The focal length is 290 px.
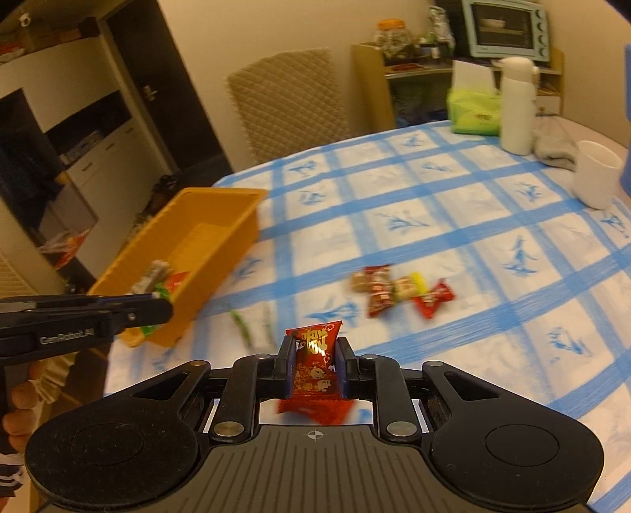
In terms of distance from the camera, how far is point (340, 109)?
42.14 inches

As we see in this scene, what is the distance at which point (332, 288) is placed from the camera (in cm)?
33.7

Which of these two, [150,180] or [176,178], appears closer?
[150,180]

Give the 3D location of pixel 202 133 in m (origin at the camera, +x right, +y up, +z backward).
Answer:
(-1.181, 1.465, -2.707)

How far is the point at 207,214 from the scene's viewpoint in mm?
492

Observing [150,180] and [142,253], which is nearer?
[142,253]

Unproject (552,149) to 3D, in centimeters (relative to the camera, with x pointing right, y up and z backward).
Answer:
(42.7, 22.2, -36.6)

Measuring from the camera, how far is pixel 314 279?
354 millimetres

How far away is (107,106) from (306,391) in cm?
320.6

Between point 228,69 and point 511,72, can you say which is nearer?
point 511,72

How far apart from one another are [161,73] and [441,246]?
3200mm

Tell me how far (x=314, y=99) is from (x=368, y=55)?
0.951ft

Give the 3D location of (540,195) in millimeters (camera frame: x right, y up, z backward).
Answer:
(347, 119, -344)

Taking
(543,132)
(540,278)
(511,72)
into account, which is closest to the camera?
(540,278)

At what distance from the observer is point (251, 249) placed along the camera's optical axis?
0.426m

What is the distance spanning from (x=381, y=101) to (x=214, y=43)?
79.2 centimetres

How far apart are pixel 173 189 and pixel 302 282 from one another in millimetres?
2846

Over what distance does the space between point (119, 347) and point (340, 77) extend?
4.370ft

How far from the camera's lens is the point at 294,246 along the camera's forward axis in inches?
15.97

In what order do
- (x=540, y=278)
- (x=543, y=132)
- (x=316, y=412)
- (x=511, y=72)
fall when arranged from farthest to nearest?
(x=543, y=132)
(x=511, y=72)
(x=540, y=278)
(x=316, y=412)

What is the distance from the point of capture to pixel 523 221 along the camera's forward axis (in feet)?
1.053

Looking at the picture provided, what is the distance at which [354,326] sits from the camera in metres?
0.296

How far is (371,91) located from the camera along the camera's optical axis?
1.022 metres
